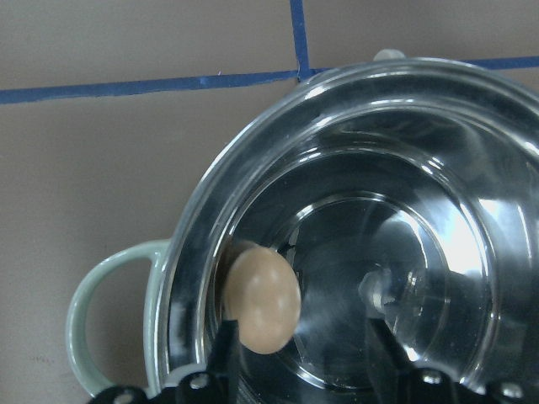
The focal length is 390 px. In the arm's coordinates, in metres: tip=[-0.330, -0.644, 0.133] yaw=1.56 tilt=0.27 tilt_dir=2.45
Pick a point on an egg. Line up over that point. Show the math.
Egg: at (261, 294)
Spot straight below the gripper: (278, 318)
Offset right in the image ≈ -0.009 m
Offset up in the image ≈ 0.013 m
Image right, in the arm's axes = (cos(yaw), sin(yaw)) = (cos(1.56), sin(1.56)) = (0.011, 1.000)
Image up, in the arm's axes = (-sin(yaw), cos(yaw)) = (-1.000, 0.011)
Move = offset right × image right + offset up × image up = -0.009 × (0.011, 1.000) + 0.013 × (-1.000, 0.011) = (-0.013, -0.009) m
Goal = tip + move = (-0.330, -0.644) + (-0.013, -0.009) = (-0.343, -0.653) m
Distance to move = √((-0.013)² + (-0.009)²) = 0.016 m
Lined up before moving (within 0.02 m)? 0.016 < 0.02, so yes
